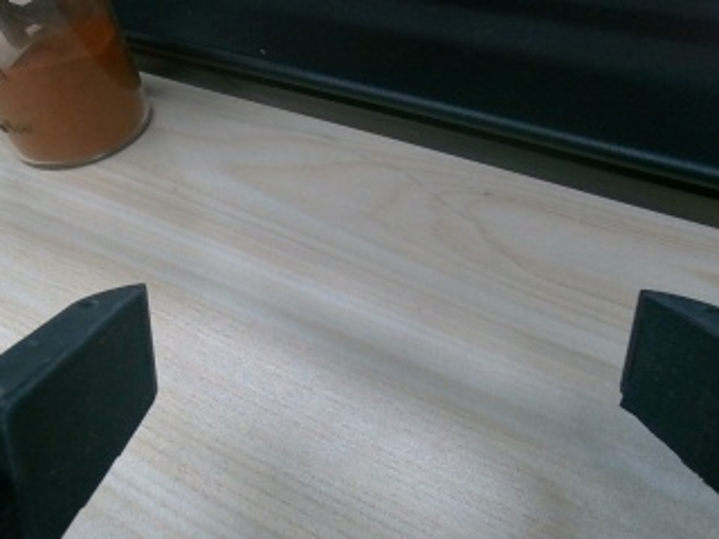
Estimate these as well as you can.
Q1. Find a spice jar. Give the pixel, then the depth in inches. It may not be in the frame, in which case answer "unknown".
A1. (52,86), 8 inches

